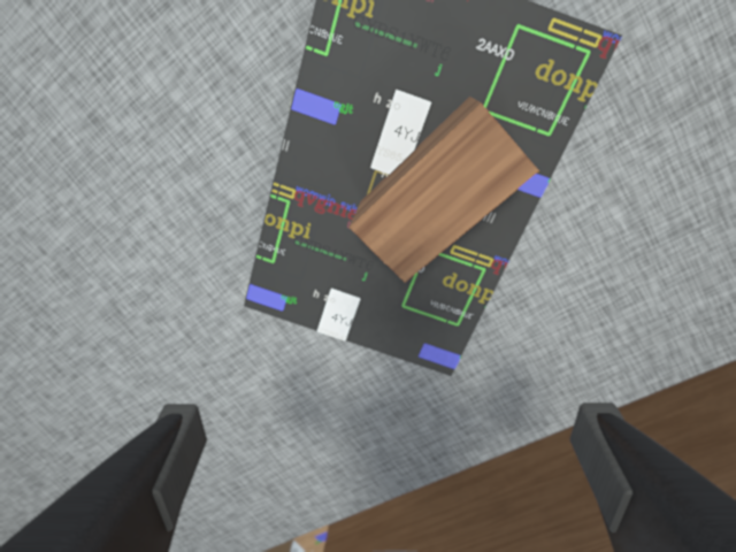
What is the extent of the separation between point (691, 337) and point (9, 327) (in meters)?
0.442

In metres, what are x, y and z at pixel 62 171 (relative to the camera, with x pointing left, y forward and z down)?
(0.178, 0.271, -0.061)

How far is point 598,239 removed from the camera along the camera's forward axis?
254mm

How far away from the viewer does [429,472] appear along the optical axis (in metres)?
0.336

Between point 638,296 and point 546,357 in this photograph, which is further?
point 546,357

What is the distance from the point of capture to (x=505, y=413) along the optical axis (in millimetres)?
308

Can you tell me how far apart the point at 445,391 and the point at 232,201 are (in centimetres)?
18.0

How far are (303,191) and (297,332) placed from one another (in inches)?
3.99

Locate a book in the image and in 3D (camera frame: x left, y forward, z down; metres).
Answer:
(375, 123), at (-0.004, 0.221, -0.073)

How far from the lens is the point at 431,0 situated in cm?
19.8

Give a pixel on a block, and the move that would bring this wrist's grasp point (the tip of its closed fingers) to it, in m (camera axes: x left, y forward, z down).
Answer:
[441, 190], offset (-0.024, 0.059, -0.074)

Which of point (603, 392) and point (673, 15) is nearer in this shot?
point (673, 15)

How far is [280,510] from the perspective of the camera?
369mm

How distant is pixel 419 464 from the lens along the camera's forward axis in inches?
13.13

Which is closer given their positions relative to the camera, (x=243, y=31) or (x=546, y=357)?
(x=243, y=31)

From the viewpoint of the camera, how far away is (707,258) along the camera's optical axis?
252 millimetres

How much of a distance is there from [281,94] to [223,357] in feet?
0.570

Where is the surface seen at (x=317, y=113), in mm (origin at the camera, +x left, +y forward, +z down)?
(24, 222, -78)

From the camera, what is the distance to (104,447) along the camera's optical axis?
1.185 ft
